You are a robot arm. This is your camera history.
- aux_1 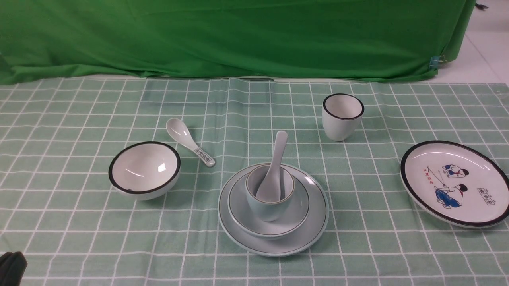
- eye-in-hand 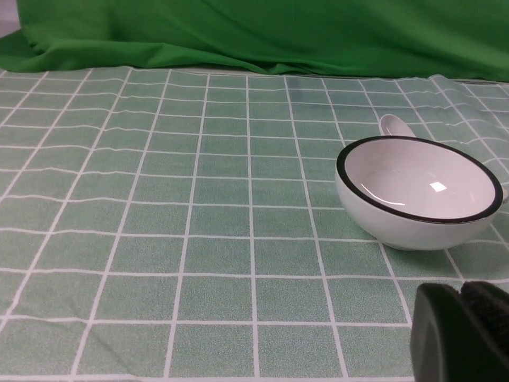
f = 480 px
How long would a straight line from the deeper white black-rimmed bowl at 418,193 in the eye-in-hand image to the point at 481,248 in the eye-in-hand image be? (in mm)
~61 millimeters.
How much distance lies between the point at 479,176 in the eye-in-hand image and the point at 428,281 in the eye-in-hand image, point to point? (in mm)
~85 millimeters.
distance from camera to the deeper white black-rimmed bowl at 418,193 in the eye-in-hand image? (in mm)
~368 millimeters.
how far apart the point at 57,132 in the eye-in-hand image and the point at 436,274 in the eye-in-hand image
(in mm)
~358 millimeters.
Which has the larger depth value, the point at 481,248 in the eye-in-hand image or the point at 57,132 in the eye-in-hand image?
The point at 57,132 in the eye-in-hand image.
